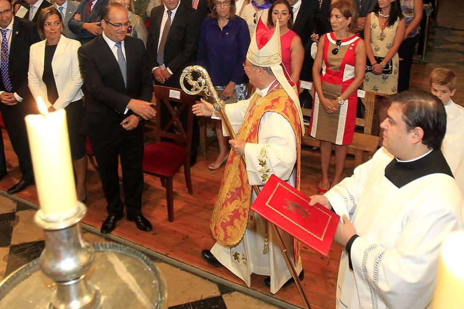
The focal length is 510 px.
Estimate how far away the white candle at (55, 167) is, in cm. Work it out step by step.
Opposite edges: (40, 97), (57, 221)
Actual size ≈ 19.8 cm
Size in the image = √((57 - 40)² + (221 - 97)²) = 125 px
Distance = focal length · actual size / size in the image = 510 · 19.8 / 125 = 80.8 cm
